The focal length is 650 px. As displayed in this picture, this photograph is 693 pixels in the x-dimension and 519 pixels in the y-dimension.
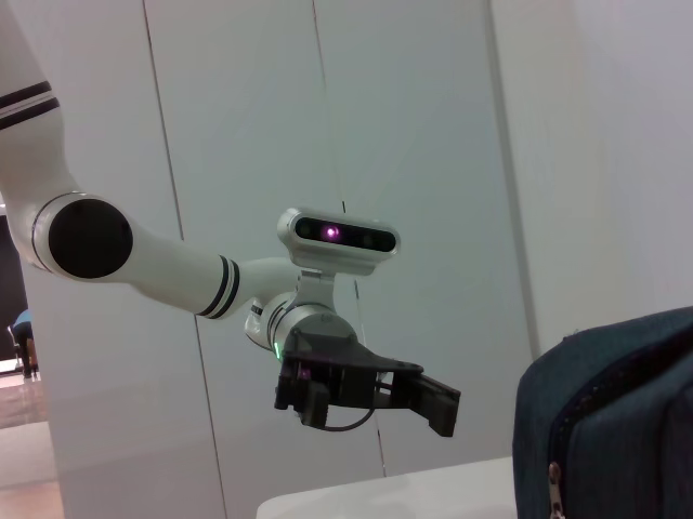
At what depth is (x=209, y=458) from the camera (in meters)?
1.46

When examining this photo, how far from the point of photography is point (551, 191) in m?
1.17

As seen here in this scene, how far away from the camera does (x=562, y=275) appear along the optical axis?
3.891 feet

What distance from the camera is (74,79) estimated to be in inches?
55.64

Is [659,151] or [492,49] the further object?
[492,49]

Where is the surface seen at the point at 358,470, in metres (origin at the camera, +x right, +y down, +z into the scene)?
(0.011, 0.461, 1.447)

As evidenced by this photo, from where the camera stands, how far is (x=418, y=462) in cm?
143.6

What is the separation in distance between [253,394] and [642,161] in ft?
3.09

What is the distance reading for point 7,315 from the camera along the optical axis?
3.08m

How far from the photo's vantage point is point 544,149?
3.841 ft

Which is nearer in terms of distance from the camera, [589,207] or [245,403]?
[589,207]

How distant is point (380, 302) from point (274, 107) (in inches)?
18.72

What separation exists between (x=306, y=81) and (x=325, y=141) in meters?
0.13

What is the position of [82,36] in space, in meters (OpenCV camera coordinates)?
(-0.575, -0.479, 1.405)

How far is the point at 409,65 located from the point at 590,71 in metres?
0.51

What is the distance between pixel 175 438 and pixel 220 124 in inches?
27.38

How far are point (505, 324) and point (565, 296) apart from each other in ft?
0.76

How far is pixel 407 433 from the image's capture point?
143.3cm

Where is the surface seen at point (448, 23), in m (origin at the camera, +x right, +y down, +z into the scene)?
(0.197, -0.494, 1.367)

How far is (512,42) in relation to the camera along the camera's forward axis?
123.7cm
